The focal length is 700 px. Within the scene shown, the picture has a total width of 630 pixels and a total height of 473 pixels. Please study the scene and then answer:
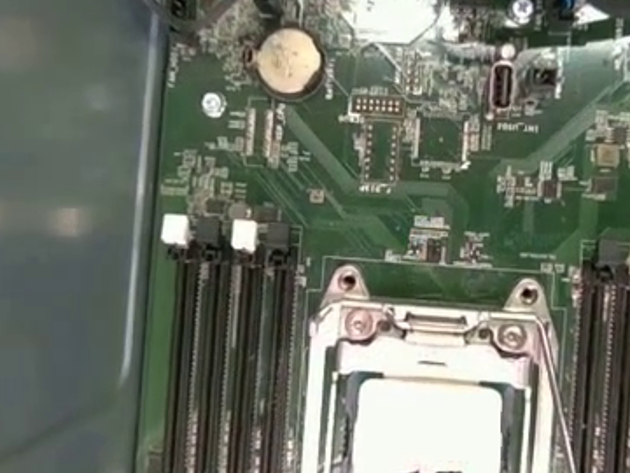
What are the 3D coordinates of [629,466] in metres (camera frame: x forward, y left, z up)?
(0.202, -0.095, -0.069)

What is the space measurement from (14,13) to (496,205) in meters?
0.138

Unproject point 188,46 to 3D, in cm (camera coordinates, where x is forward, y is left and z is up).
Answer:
(22.4, 4.0, 6.0)

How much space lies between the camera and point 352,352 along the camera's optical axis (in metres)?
0.209

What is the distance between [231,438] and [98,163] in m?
0.091

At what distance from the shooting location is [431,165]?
21.3 centimetres

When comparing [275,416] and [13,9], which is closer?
[13,9]

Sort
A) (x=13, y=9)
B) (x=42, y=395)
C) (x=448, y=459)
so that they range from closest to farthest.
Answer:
(x=13, y=9) < (x=42, y=395) < (x=448, y=459)

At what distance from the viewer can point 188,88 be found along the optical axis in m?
0.224

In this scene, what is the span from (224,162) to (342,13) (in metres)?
0.060

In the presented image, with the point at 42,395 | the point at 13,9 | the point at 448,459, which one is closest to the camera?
the point at 13,9

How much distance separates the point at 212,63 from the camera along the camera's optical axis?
0.222 meters

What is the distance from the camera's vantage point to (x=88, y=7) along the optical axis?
17.7cm

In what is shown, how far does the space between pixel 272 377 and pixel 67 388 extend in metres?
0.059

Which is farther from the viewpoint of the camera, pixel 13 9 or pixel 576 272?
pixel 576 272

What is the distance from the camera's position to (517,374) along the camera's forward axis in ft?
0.666

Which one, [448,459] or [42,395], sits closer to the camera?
[42,395]

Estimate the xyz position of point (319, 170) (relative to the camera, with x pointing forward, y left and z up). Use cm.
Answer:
(21.8, -0.2, 2.1)

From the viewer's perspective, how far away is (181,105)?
0.735 ft

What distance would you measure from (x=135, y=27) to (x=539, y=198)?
131 millimetres

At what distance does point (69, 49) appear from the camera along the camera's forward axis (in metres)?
0.170

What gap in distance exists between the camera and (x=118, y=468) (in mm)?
220

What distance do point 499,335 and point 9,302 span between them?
5.15 inches
